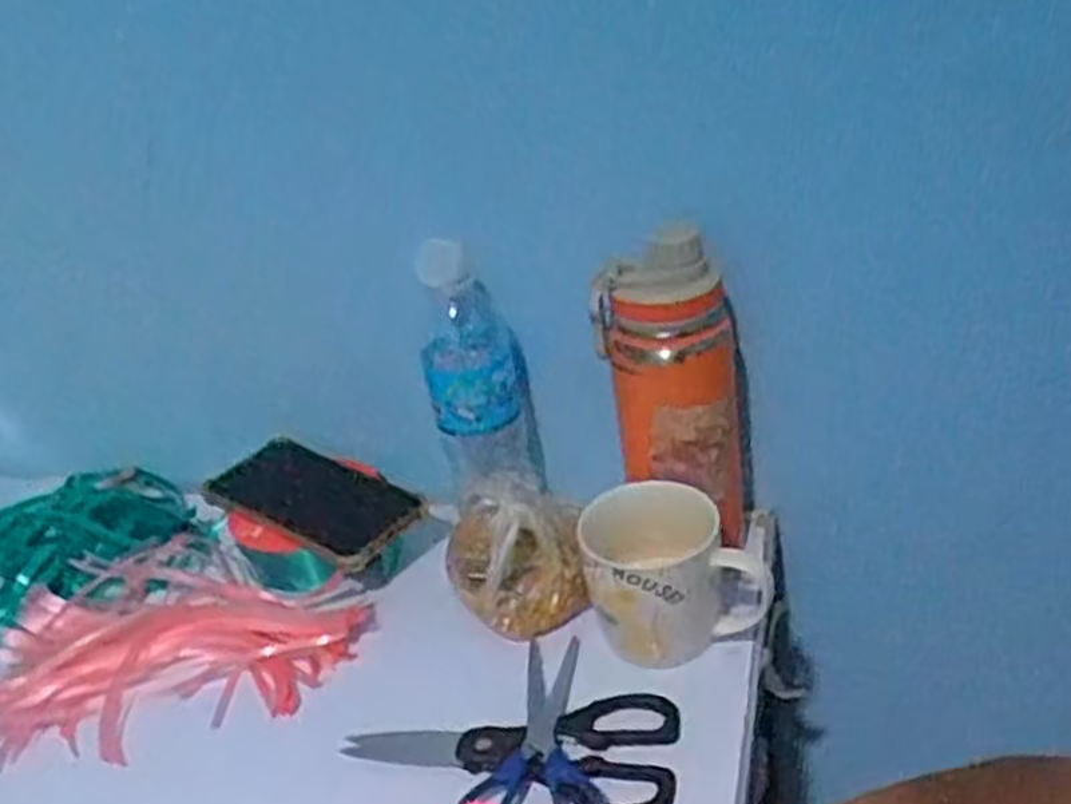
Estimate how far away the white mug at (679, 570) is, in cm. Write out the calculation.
Endpoints: (612, 487), (699, 654)
Real span ≈ 11.7 cm
Span in pixels = √((699 − 612)² + (654 − 487)²) = 188 px
Focal length ≈ 1020 px
Depth = focal length × real span ÷ span in pixels = 1020 × 11.7 ÷ 188 = 63.5 cm
